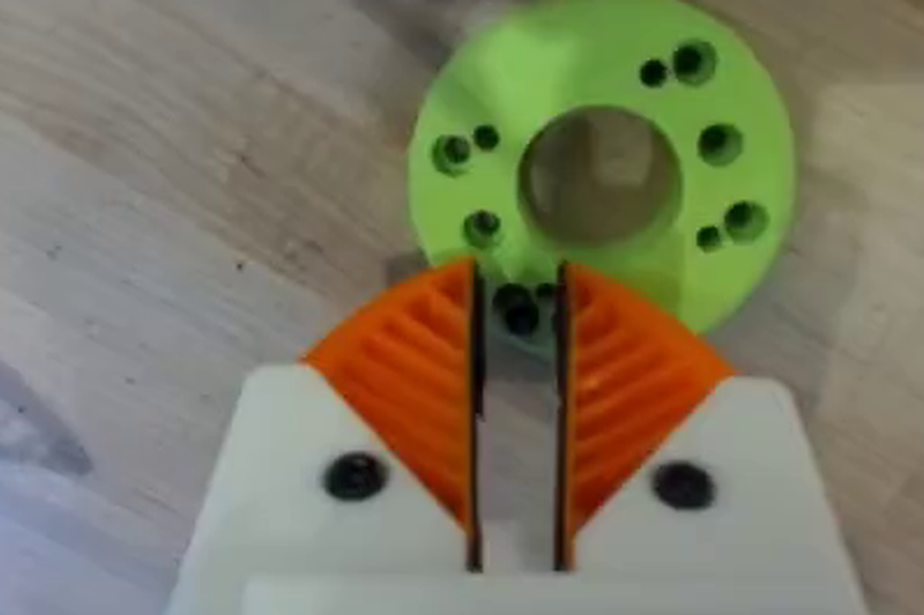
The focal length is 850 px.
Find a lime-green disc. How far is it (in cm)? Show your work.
Location: (623, 49)
Endpoints: (410, 183), (793, 144)
Apparent size = √((793 − 410)² + (183 − 144)²) = 385 px
Real size ≈ 8.9 cm
Depth = focal length × real size ÷ apparent size = 850 × 8.9 ÷ 385 = 19.6 cm
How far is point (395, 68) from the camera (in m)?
0.215
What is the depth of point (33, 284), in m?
0.234
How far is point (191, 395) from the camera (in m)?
0.238
